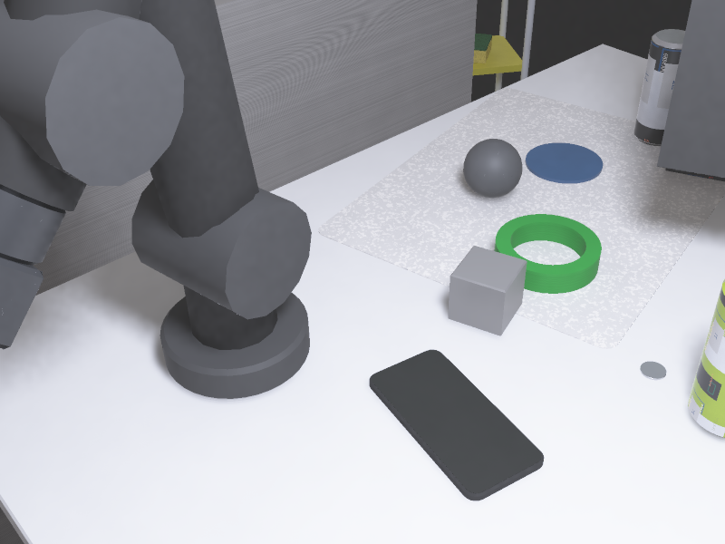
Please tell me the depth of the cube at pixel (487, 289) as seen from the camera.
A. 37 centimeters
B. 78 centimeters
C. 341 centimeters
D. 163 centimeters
B
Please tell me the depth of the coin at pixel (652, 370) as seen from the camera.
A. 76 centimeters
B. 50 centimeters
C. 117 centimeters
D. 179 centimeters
A
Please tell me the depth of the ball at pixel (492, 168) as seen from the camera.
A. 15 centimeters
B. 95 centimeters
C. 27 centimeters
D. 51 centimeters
B
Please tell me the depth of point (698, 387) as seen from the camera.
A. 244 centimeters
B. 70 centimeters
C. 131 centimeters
B
